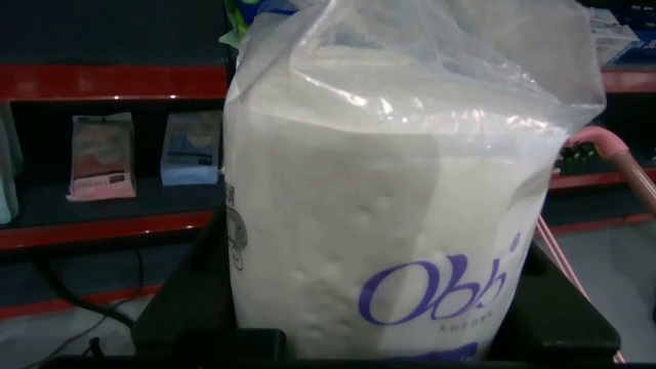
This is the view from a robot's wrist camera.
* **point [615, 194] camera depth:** 57.7 in
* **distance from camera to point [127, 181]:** 27.4 in
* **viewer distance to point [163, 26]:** 16.5 in
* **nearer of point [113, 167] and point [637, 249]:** point [113, 167]
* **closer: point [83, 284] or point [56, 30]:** point [56, 30]
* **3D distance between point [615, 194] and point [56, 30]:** 75.6 in
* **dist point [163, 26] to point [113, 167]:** 16.0 in
